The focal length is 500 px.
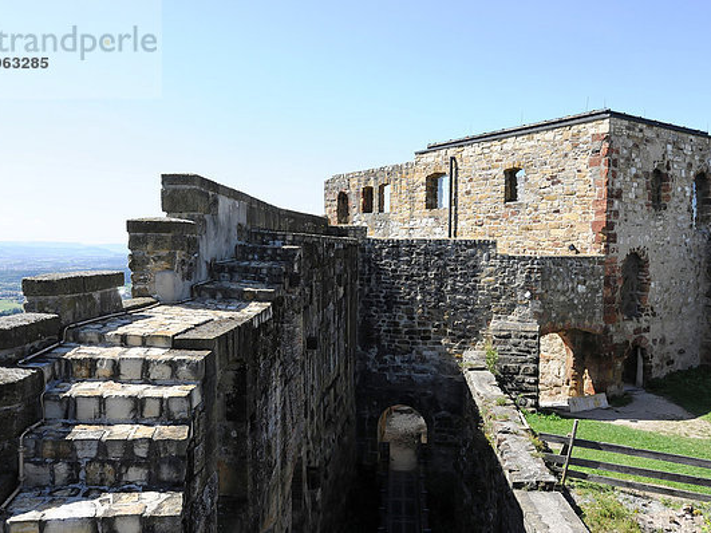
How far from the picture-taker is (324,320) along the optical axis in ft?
28.1

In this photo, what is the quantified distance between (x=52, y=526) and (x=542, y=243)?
529 inches

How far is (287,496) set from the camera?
631cm

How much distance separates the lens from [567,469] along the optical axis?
291 inches

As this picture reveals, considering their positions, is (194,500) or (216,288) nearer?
(194,500)

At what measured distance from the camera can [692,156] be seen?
48.3 ft

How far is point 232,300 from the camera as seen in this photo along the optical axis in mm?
5489

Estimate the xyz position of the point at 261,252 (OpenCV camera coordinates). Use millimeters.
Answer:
(-1232, -185, 6613)

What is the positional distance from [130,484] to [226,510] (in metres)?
2.06

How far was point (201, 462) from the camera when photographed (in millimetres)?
3572

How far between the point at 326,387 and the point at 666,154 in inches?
467

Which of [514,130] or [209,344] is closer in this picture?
[209,344]

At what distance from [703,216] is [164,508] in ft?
58.5

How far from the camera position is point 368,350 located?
12145 millimetres

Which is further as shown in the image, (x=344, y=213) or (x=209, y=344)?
(x=344, y=213)

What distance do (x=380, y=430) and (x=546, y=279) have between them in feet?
19.4

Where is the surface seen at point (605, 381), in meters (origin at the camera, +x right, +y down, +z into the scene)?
(6.57, 3.00, 13.09)

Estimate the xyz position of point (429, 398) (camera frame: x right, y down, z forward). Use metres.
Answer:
(1.73, 3.11, 11.79)

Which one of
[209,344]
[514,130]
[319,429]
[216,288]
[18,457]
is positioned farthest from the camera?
[514,130]

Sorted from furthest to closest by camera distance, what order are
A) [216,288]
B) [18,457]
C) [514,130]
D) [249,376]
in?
[514,130], [216,288], [249,376], [18,457]

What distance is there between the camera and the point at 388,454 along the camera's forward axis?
1314 cm

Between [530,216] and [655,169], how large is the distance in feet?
11.8

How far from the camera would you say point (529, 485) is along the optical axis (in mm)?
6084
